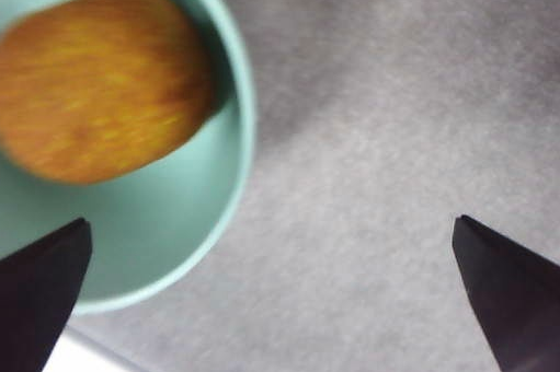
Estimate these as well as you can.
If I slice the image with a vertical cut through the gripper, which piece, right or left, would not contain the fruit near column 99, row 82?
(A) right (B) left
A
Would moving the gripper right in the camera's view bring it closer to the fruit near column 99, row 82?
(A) yes (B) no
B
